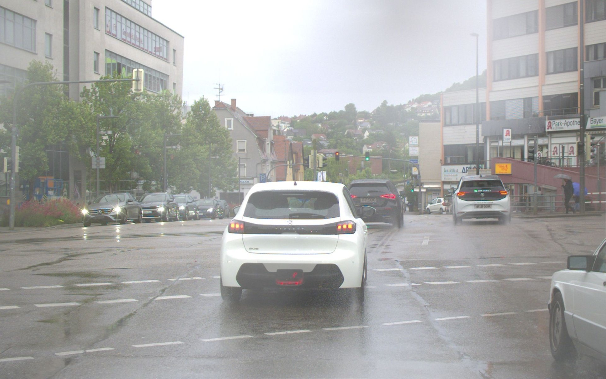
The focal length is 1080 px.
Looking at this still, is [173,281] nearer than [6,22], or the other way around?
[173,281]

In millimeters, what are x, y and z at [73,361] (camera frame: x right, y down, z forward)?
(-1884, 1445, 8958)

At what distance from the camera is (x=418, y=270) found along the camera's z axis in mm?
17433

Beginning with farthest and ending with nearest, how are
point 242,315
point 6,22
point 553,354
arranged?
point 6,22
point 242,315
point 553,354

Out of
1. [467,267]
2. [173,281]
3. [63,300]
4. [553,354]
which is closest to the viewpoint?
[553,354]

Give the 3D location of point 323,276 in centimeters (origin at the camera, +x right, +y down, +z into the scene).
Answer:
(25, 98, 1169)

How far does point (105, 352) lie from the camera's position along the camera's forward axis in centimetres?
925

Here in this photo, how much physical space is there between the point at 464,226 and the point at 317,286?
64.8 feet

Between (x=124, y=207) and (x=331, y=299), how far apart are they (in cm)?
3608

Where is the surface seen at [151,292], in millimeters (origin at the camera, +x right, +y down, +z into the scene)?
(-1933, 1372, 13944)

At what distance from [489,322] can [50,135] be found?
172 ft

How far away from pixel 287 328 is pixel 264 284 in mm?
550

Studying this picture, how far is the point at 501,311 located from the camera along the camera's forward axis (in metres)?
12.4

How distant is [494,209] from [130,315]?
22570mm

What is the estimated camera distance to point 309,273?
11652 mm

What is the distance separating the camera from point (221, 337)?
986 centimetres

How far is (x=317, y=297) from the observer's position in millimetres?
11721

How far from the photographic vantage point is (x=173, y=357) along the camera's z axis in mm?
9105

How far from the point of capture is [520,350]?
970cm

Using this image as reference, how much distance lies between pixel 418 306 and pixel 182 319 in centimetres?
286

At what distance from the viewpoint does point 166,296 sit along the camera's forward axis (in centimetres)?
1348

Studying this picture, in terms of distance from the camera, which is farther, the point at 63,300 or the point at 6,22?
the point at 6,22
